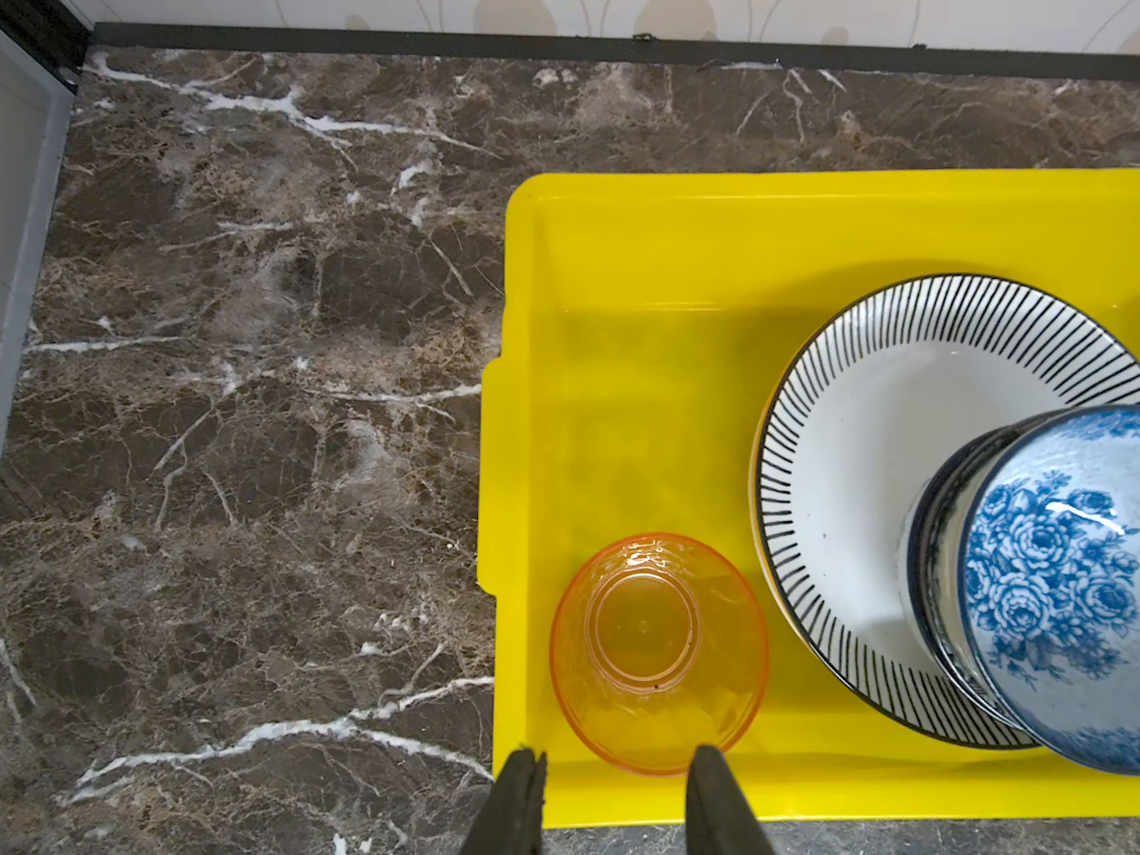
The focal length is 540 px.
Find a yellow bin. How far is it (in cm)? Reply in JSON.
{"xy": [674, 280], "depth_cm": 29.0}
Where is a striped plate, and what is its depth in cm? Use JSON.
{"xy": [950, 356], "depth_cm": 27.5}
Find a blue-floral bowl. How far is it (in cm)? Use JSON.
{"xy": [1104, 572], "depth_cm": 22.2}
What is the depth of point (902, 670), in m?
0.248
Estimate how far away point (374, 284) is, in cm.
33.0
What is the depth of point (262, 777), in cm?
28.8
